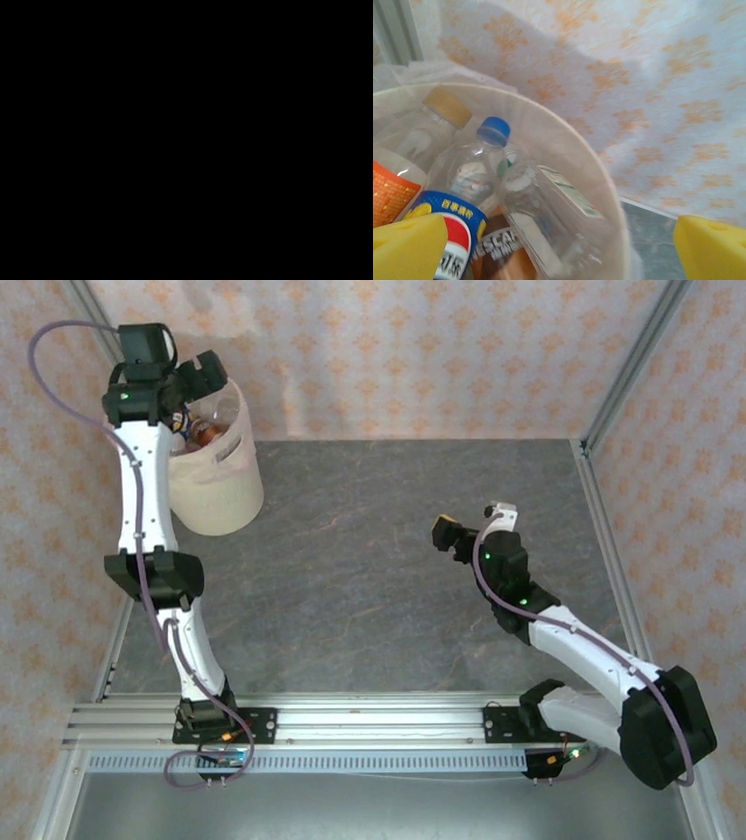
how much do we shift the wrist sideways to center the fingers on the tan-capped bottle seen at x=446, y=105
It's 10.7 cm to the left.
Fingertips to the orange label seen at x=387, y=193, what's the distance?
15.0 cm in a straight line.
Robot, how far up or down in your own frame do you need to shift to line up with the tan-capped bottle seen at x=446, y=105?
A correction of 0.8 cm up.
From the fingertips, how far forward (along the gripper axis) is the tan-capped bottle seen at x=446, y=105?
13.7 cm in the pointing direction.
